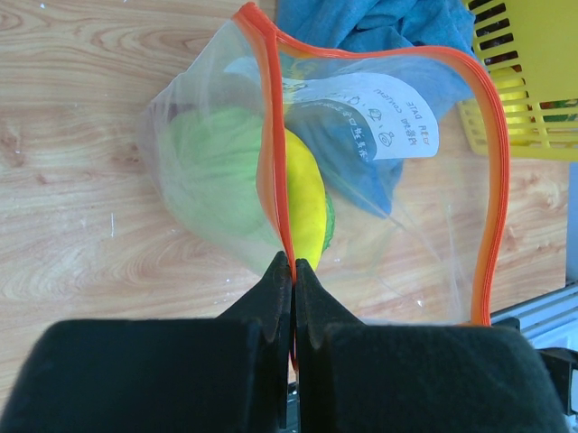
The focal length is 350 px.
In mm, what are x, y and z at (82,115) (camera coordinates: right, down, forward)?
(-183, -91, 302)

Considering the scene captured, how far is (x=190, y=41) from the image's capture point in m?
0.332

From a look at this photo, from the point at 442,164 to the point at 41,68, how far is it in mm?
460

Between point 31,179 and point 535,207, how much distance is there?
2.253ft

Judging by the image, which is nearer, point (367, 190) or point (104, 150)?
point (104, 150)

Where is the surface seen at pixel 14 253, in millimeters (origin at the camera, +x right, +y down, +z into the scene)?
(-234, 28, 292)

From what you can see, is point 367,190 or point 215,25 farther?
point 367,190

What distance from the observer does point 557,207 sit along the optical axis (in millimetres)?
610

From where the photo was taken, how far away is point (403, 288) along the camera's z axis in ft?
1.563

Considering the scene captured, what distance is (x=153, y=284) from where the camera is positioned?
1.118ft

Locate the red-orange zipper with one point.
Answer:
[492,180]

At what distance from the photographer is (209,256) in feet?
1.185

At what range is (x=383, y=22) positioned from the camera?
301 millimetres

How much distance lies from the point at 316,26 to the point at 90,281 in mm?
301

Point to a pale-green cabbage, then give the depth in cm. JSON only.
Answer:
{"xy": [212, 171], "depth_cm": 22.6}

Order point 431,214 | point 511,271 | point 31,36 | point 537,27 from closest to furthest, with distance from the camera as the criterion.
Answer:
point 31,36
point 537,27
point 431,214
point 511,271

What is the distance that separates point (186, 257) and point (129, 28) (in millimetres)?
216

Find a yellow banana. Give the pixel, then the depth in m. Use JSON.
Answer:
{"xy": [305, 194], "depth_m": 0.267}

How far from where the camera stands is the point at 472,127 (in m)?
0.485

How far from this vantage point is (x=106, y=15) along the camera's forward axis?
30.1cm
